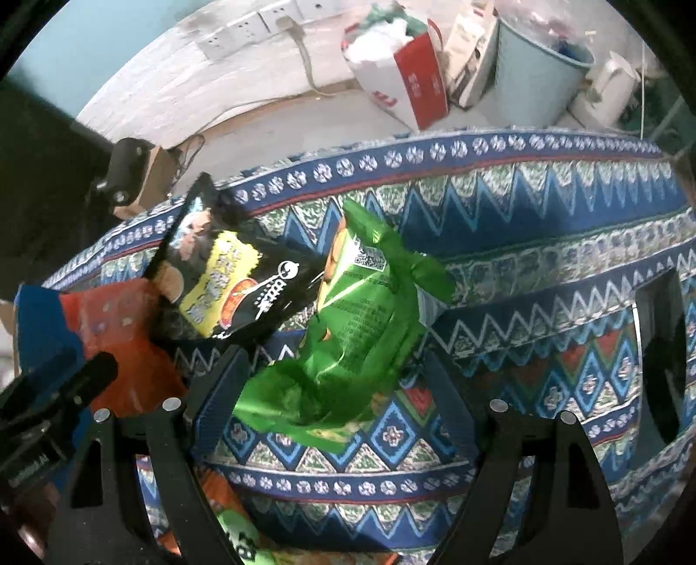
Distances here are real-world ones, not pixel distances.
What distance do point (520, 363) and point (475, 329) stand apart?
39 mm

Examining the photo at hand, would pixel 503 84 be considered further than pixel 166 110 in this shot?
No

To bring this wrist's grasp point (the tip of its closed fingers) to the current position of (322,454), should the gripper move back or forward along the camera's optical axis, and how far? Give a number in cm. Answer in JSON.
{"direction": "forward", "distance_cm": 2.0}

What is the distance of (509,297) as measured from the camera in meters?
0.13

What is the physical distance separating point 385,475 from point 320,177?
0.629 ft

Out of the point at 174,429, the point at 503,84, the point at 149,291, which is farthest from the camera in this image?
the point at 503,84

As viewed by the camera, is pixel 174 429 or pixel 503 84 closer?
pixel 174 429

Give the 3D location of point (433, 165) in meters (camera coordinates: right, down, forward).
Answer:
(0.056, -0.067, 0.139)

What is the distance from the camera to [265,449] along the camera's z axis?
156 mm

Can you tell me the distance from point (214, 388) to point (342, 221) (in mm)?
83

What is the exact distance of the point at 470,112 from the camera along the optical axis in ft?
1.71

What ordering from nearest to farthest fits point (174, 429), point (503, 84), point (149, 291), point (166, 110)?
1. point (174, 429)
2. point (149, 291)
3. point (503, 84)
4. point (166, 110)

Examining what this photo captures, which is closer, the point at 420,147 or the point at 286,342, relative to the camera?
the point at 420,147

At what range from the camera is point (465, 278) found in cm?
14.1

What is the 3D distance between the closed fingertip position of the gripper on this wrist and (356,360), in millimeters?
29

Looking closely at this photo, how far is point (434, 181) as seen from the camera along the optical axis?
0.14m

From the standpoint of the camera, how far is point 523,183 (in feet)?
0.41

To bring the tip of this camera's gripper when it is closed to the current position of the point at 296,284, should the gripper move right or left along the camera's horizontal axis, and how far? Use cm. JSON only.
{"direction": "left", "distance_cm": 2.3}

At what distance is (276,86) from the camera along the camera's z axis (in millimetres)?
592

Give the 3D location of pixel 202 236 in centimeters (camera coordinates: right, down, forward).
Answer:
(-8.0, -2.7, 14.5)

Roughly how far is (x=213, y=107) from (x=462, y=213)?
2.660 feet

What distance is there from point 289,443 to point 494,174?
21.3cm

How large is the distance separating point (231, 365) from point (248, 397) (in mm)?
32

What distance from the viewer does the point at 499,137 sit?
0.413ft

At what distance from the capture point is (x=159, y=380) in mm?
142

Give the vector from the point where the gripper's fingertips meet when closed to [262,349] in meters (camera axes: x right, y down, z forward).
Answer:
(-0.050, 0.008, 0.037)

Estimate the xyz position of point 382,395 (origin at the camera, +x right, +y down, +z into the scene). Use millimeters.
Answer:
(19, 47, 104)
